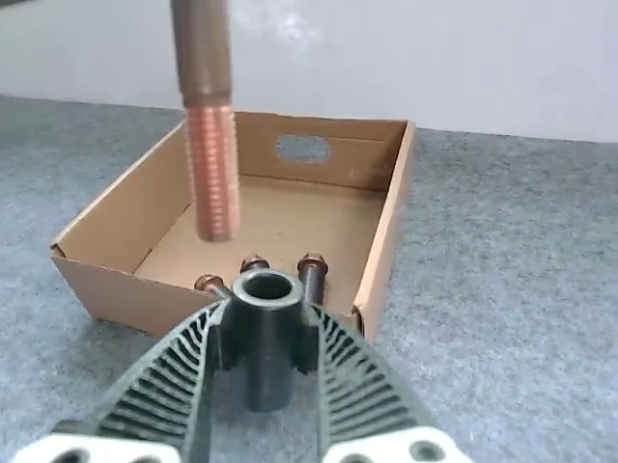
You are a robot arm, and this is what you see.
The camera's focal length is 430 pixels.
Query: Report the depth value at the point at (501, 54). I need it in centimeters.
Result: 40.2 cm
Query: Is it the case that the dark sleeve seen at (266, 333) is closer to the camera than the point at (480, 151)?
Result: Yes
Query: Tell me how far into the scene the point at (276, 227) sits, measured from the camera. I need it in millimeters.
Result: 349 mm
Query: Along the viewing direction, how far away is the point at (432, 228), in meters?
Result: 0.338 m
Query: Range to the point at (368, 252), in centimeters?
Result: 32.0 cm
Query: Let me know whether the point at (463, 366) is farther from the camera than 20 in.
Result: No
